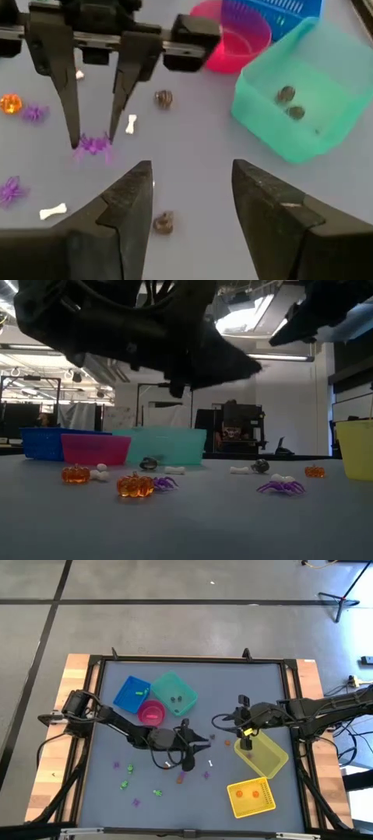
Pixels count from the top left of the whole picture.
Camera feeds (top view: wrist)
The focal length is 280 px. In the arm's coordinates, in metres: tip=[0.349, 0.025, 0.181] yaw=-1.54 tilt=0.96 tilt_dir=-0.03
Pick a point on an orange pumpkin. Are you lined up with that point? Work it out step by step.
Orange pumpkin: at (9, 104)
Going straight down, the gripper lands at: (158, 258)
Error right in the image ≈ -0.180 m
Error up in the image ≈ 0.158 m
Image right, in the arm's axes = (cos(yaw), sin(yaw)) = (cos(-1.54), sin(-1.54)) = (0.031, -1.000)
Image up, in the arm's axes = (-sin(yaw), cos(yaw)) = (1.000, 0.031)
Move = error right · image right + error up · image up = -0.180 · (0.031, -1.000) + 0.158 · (1.000, 0.031) = (0.152, 0.185) m
New position = tip + move = (0.349, 0.025) + (0.152, 0.185) = (0.501, 0.210) m
Length of the move = √(0.152² + 0.185²) = 0.239 m
Lined up (within 0.02 m)? 0.239 ≥ 0.02, so no
